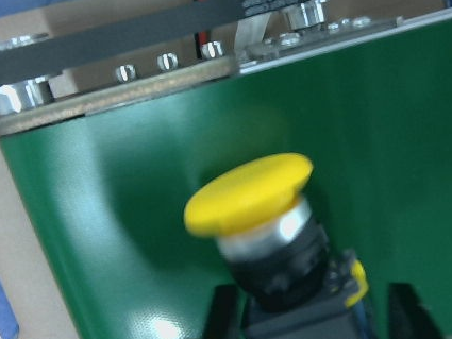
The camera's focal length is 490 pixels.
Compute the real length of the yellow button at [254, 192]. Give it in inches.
1.6 in
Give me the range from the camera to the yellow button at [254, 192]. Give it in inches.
5.6 in
